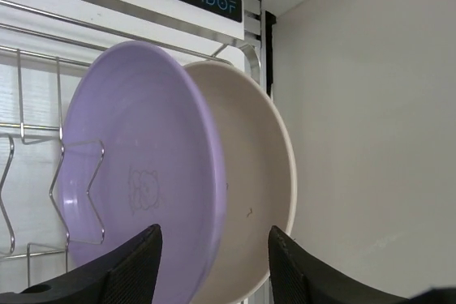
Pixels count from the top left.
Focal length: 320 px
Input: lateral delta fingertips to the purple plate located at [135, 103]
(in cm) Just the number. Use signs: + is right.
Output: -6.1
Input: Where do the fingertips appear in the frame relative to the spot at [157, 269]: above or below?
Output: above
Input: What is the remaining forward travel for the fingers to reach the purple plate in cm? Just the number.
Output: 11.7
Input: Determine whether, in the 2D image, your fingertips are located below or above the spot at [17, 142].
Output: below
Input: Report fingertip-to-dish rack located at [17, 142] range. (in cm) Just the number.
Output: 22.9
